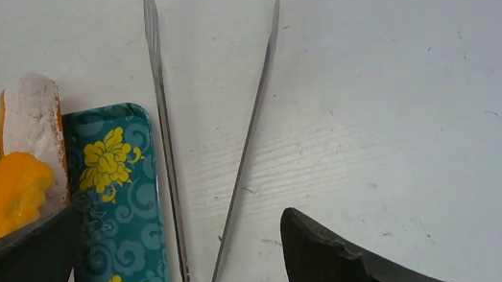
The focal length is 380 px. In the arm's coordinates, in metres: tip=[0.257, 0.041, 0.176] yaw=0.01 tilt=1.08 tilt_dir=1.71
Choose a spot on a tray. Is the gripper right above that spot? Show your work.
Tray: at (121, 265)
Where the gripper would land: (235, 229)
Offset right in the image ≈ -0.097 m
Offset up in the image ≈ -0.030 m
Image right, in the arm's axes = (cos(yaw), sin(yaw)) = (cos(0.01), sin(0.01)) = (1.000, 0.010)
Image up, in the arm's axes = (-sin(yaw), cos(yaw)) = (-0.010, 1.000)
Move = offset right × image right + offset up × image up = -0.097 × (1.000, 0.010) + (-0.030) × (-0.010, 1.000) = (-0.097, -0.031) m
Goal = tip + move = (0.257, 0.041) + (-0.097, -0.031) = (0.160, 0.010) m
Length of the move = √((-0.097)² + (-0.031)²) = 0.102 m
Lined up (within 0.02 m)? 0.102 ≥ 0.02, so no
